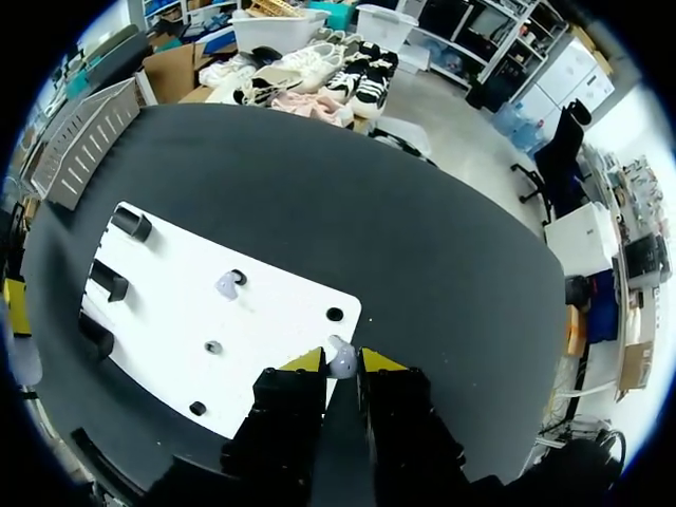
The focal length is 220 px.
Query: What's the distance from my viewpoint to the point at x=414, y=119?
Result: Roughly 1395 mm.
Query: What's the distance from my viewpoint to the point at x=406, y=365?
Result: Roughly 179 mm.
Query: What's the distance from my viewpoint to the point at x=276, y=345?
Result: Roughly 157 mm.
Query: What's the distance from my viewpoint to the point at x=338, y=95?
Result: Roughly 540 mm.
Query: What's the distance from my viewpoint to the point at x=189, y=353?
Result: Roughly 141 mm.
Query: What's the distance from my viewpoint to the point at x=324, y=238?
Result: Roughly 195 mm.
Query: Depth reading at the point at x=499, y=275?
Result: Roughly 225 mm.
